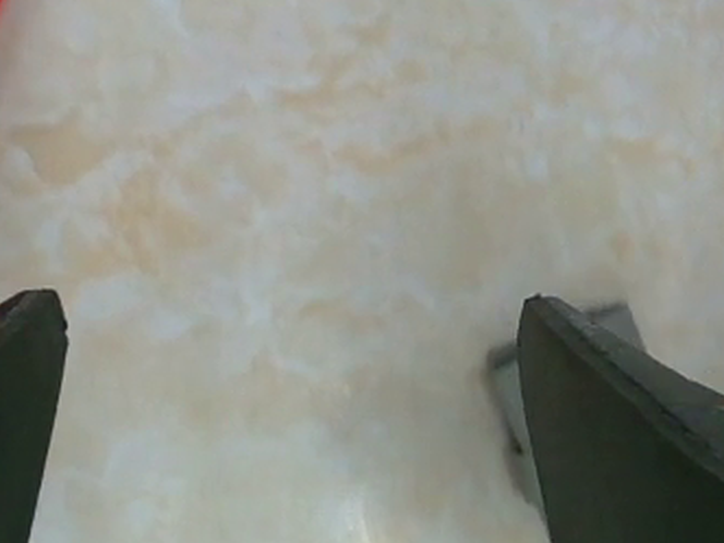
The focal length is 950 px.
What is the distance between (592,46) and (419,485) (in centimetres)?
22.8

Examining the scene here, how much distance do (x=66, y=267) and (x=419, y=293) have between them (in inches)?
5.92

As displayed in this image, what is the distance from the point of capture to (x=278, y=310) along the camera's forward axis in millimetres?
390

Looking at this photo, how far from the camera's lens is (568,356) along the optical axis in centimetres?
12.5

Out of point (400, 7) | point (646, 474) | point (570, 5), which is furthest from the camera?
point (570, 5)

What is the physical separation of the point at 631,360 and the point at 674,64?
15.99 inches

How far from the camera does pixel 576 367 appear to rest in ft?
0.40

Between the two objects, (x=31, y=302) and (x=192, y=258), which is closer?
(x=31, y=302)

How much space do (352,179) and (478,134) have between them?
0.223 feet

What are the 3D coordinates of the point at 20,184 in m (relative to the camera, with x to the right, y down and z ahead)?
(-0.133, -0.034, 0.356)

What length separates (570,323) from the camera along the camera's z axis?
0.430 feet

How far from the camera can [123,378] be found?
0.36 m

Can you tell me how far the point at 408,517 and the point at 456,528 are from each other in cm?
2.3

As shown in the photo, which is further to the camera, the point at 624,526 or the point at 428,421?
the point at 428,421

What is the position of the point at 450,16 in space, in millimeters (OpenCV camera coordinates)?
(41, -120, 440)

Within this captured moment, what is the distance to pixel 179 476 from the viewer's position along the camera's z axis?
366mm

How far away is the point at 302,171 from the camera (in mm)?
401

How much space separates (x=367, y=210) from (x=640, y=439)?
1.033 feet

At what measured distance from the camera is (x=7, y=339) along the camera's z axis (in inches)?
4.65

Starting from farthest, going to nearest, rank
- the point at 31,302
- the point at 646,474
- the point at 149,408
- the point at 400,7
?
the point at 400,7 → the point at 149,408 → the point at 31,302 → the point at 646,474

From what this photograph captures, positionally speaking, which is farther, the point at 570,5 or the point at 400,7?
the point at 570,5

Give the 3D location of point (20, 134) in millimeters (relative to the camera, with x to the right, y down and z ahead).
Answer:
(-135, -54, 358)

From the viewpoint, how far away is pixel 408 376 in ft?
1.34
